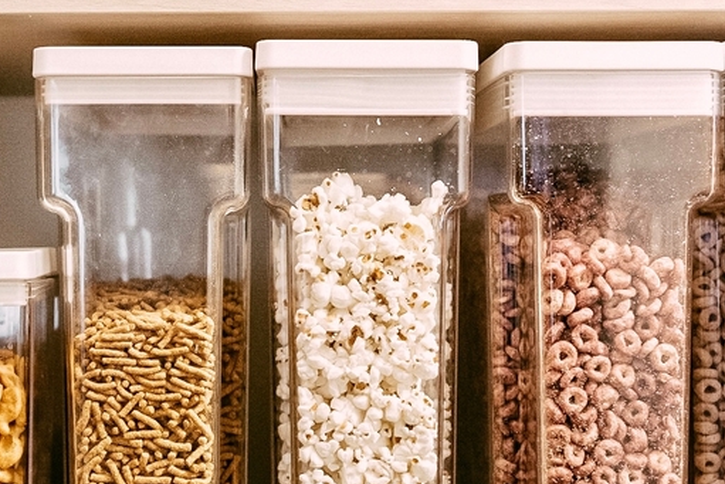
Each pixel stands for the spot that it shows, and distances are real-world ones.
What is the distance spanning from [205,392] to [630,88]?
35 cm

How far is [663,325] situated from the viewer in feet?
2.78

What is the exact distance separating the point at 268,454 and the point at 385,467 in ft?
0.78

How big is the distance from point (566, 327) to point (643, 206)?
0.10 metres

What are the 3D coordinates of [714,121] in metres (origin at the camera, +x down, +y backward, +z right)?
(-0.08, -0.85, 0.24)

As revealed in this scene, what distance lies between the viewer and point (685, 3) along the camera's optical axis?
33.1 inches

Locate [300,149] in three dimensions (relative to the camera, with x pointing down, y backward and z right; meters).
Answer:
(-0.06, -0.84, -0.04)

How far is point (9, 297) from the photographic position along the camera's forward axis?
2.79 ft

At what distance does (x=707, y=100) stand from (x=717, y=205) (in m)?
0.08

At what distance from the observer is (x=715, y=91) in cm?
85

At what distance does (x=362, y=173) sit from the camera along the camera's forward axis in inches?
32.9

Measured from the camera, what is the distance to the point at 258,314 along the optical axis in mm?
1219

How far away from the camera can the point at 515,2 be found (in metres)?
0.83

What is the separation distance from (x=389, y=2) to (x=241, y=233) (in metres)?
0.19

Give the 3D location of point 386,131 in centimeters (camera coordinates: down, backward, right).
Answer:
(-7, -84, 2)

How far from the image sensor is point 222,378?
2.92 ft

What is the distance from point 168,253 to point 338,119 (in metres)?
0.15

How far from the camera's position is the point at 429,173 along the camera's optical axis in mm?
840
